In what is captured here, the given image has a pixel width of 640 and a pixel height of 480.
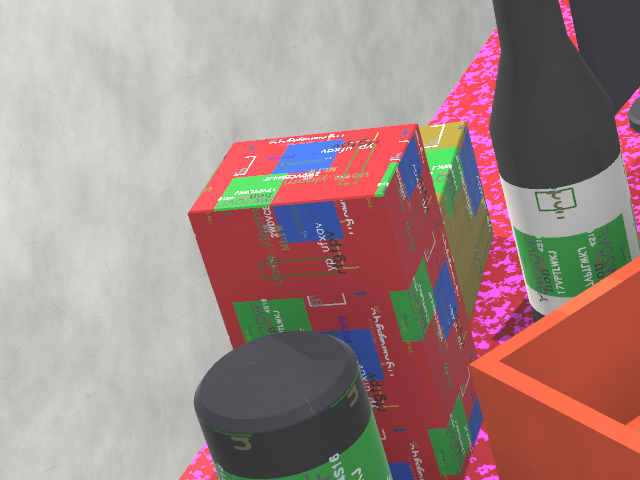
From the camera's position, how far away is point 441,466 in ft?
2.809

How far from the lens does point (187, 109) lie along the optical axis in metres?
1.363

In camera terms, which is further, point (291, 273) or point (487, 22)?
point (487, 22)

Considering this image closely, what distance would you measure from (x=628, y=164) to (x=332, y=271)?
0.339 metres

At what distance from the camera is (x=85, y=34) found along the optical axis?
1.244m

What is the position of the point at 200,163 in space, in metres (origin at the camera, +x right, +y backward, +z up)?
(-0.092, -1.379, 0.059)

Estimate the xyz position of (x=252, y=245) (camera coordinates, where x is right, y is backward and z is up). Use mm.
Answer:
(-31, -818, -3)

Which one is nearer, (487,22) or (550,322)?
(550,322)

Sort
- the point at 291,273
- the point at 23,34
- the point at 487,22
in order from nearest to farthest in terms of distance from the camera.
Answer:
the point at 291,273 → the point at 23,34 → the point at 487,22

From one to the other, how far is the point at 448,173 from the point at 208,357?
1.510 ft

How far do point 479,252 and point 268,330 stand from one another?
0.706 feet

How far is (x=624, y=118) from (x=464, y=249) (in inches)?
8.41

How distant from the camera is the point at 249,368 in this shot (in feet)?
2.584

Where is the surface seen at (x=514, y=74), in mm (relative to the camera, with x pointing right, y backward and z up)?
(91, -837, 77)

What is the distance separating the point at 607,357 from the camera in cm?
84.6

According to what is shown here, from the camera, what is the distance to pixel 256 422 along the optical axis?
29.58 inches

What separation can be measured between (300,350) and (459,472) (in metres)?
0.119

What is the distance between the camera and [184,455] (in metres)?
1.353

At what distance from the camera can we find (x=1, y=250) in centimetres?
115.7

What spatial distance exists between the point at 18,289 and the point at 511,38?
463 millimetres

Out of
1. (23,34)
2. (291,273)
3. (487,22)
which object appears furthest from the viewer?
(487,22)

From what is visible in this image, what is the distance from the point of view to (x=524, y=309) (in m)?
0.980

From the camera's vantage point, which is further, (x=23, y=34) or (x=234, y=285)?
(x=23, y=34)
